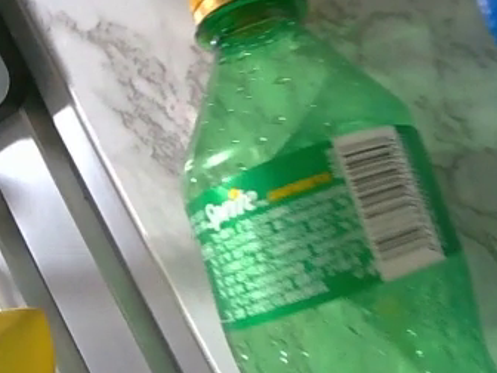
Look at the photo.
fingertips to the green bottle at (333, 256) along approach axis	26 mm
